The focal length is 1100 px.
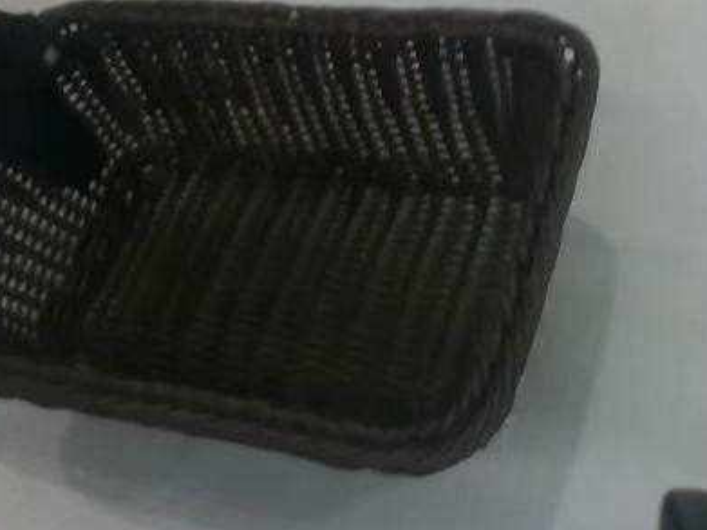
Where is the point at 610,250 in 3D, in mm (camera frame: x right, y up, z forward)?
(128, 7, 542)

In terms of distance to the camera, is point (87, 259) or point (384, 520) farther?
point (87, 259)

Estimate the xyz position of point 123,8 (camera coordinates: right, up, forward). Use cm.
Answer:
(-10.7, 12.0, 53.0)

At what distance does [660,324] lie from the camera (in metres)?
0.512

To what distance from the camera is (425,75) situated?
0.494 m

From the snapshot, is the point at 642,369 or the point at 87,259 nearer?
the point at 642,369

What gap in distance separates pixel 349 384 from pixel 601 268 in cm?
13.7

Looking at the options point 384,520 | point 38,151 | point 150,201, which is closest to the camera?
point 384,520

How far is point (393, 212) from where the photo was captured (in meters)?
0.564

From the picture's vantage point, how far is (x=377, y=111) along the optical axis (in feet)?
1.725

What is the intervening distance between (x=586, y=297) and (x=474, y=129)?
0.099 metres

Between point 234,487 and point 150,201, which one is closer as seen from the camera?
point 234,487

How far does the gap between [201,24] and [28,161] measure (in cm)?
10.7

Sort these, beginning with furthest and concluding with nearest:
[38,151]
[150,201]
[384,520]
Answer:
[150,201], [38,151], [384,520]

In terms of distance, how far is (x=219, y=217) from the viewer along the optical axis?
590 millimetres

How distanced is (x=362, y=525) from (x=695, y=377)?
0.165 metres

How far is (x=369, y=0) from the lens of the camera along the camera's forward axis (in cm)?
68.0

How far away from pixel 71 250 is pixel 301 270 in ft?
0.393

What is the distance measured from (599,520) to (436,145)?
0.631ft

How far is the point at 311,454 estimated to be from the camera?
413 mm

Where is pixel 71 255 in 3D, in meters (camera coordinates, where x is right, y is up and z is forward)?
(-0.144, 0.004, 0.580)

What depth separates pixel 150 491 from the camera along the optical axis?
52.3 cm

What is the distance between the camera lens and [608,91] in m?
0.600
